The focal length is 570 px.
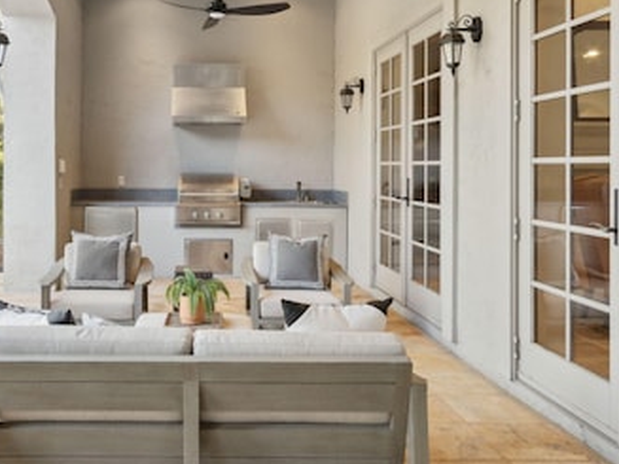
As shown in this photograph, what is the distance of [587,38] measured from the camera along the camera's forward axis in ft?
9.57

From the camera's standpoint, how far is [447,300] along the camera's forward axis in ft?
14.4

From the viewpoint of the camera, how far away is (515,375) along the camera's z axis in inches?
142

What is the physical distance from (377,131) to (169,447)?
175 inches

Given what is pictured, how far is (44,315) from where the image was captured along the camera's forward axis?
7.05ft

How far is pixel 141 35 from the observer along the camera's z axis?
22.2ft

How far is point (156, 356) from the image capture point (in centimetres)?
193

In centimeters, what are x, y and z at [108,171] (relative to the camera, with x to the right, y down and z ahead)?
(-256, -77, 689)

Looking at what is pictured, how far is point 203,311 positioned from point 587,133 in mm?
2148

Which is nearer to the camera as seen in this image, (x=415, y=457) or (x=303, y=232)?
(x=415, y=457)

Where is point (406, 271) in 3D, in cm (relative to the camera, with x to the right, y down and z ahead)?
(79, 33, 530)

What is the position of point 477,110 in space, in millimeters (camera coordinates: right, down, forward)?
(1028, -781, 3855)

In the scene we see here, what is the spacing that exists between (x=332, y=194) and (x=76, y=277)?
3.97 meters

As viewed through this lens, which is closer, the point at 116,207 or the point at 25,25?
the point at 25,25

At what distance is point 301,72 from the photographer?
734 cm

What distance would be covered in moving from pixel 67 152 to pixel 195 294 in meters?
3.61

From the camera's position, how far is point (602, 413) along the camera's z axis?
2934mm

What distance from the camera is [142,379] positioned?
6.22ft

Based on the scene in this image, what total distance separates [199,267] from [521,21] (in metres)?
4.45

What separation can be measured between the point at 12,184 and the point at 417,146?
395 centimetres

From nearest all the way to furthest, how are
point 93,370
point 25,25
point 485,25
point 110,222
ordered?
point 93,370 → point 485,25 → point 25,25 → point 110,222

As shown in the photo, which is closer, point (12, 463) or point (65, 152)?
point (12, 463)

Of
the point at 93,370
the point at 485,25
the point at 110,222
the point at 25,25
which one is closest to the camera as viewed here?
the point at 93,370
